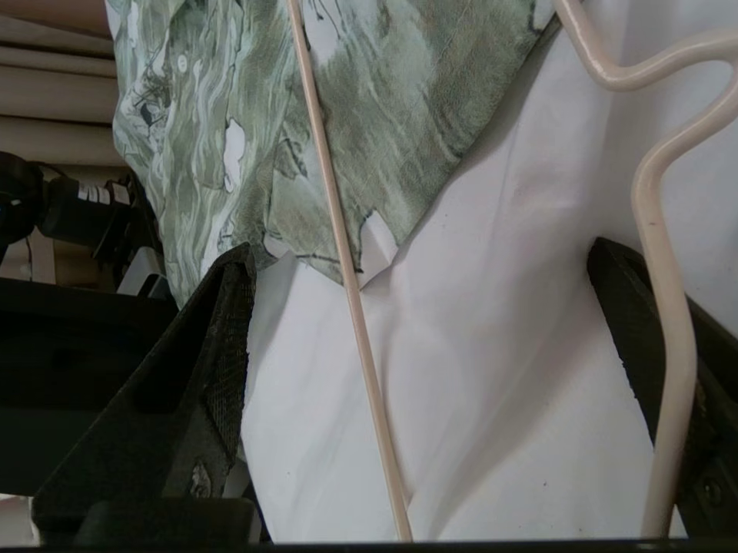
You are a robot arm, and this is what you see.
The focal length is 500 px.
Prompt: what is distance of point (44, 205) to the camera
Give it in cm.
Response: About 64.1 cm.

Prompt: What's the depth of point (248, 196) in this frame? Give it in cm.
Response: Roughly 22.1 cm.

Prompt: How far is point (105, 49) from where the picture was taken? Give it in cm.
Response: Depth: 109.8 cm.

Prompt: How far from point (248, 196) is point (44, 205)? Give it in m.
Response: roughly 0.554 m

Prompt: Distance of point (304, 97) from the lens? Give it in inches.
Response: 7.0 in, roughly.

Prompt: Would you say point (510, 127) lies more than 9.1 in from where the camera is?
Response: No

